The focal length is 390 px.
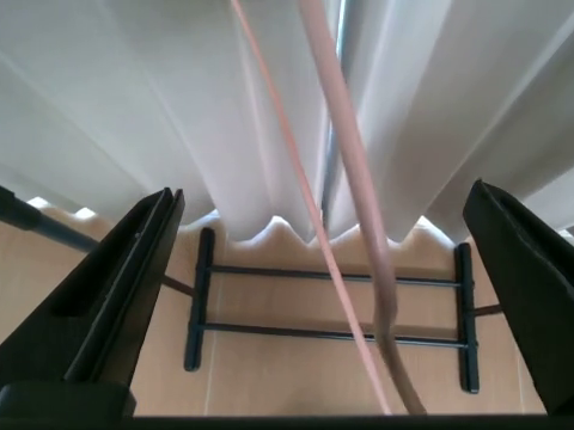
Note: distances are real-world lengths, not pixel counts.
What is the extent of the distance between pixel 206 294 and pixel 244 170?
497 millimetres

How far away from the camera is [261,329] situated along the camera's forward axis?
1.100 metres

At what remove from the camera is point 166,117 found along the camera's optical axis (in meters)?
0.606

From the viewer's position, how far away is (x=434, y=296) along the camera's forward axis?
1.118 meters

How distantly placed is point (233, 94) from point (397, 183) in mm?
457

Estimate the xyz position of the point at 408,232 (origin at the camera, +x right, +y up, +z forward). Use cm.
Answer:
(33.3, -4.7, 107.4)

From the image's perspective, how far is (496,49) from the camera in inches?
16.85

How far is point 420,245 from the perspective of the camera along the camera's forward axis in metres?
1.173

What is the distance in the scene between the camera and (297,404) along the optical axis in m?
1.042

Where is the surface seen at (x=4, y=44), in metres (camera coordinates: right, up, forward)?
(-0.339, 0.204, 0.470)

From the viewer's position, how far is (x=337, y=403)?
1.038 meters

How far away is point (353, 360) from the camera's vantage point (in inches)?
42.18

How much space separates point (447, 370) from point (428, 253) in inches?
12.95

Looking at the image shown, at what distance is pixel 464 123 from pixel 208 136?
38.9cm

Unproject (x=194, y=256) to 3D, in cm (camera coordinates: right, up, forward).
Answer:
(-27.7, -12.2, 117.4)

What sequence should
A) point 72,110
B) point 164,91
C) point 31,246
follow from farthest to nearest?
point 31,246 > point 72,110 > point 164,91

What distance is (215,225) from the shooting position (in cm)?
120.5

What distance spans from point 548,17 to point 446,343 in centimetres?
90.2

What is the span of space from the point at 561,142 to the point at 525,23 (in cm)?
30.7

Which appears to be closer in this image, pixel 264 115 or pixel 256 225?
pixel 264 115

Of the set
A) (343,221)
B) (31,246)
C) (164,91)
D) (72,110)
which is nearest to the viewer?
(164,91)

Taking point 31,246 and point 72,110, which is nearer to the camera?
point 72,110
